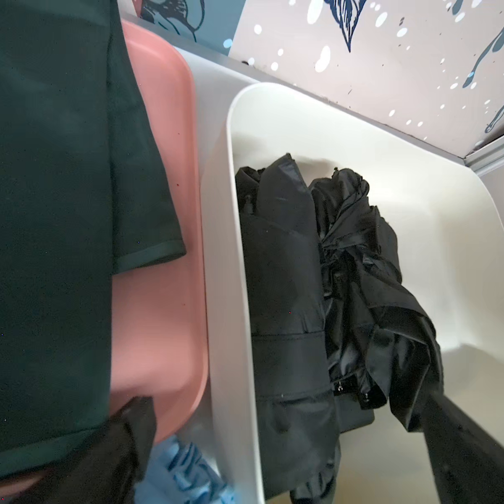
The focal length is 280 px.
(1) Does aligning the hand with the dark green cloth seen at (1, 217) involve moving right?
Solution: Nope
(2) I want to know how far the dark green cloth seen at (1, 217) is from the camera.
Solution: About 13.9 centimetres
